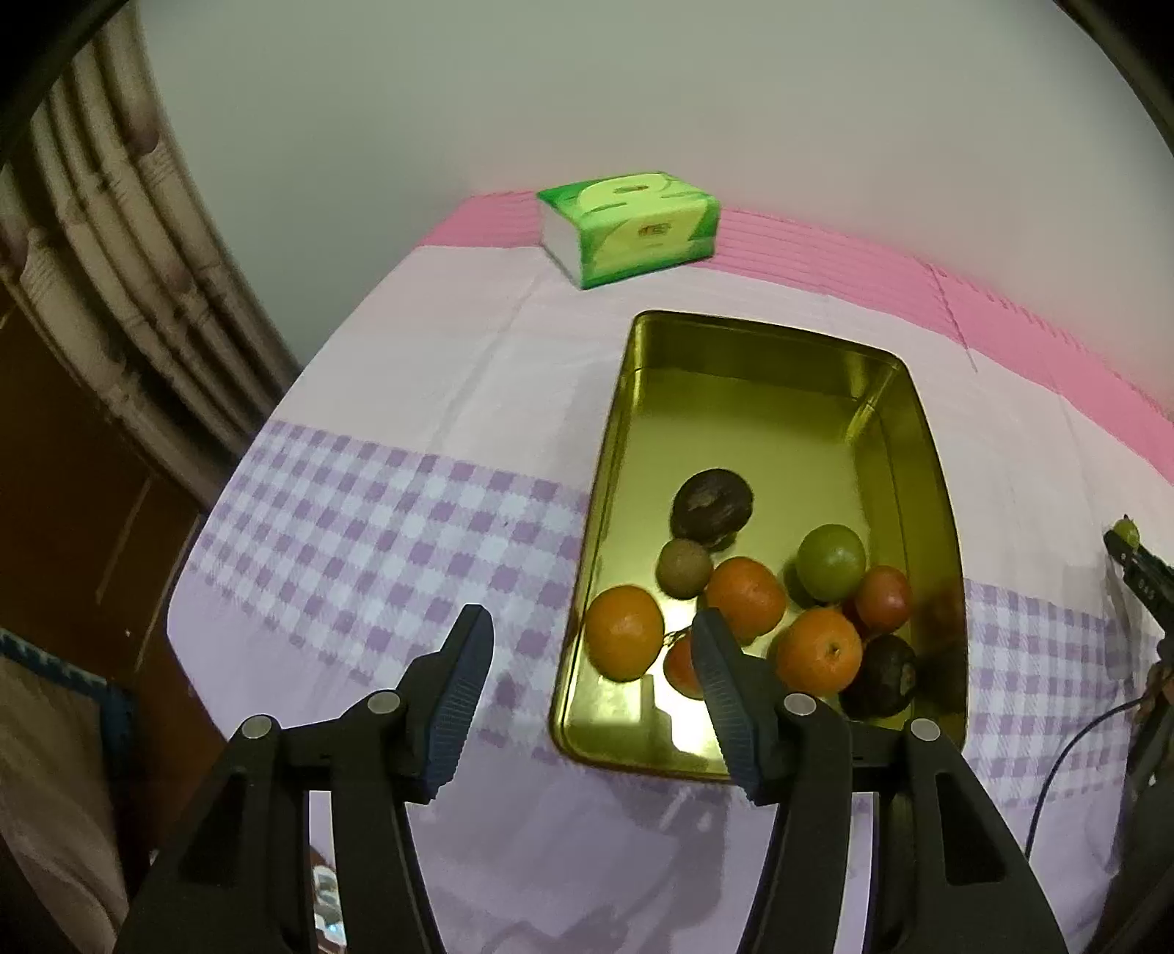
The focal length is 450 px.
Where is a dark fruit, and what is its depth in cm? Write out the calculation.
Pixel: (715, 501)
Edges: (698, 543), (726, 470)
Size in the image = √((726 - 698)² + (543 - 470)²) = 78 px
Real size ≈ 3.8 cm
Depth = focal length · real size / size in the image = 450 · 3.8 / 78 = 21.9 cm
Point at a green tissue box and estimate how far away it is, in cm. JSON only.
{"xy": [609, 230], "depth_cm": 29.8}
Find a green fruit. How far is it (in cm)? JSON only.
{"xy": [829, 564], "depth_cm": 18.3}
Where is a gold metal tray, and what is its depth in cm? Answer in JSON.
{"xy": [821, 419], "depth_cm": 25.7}
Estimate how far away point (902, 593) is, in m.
0.17
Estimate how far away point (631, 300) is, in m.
0.33
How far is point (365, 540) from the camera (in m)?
0.23
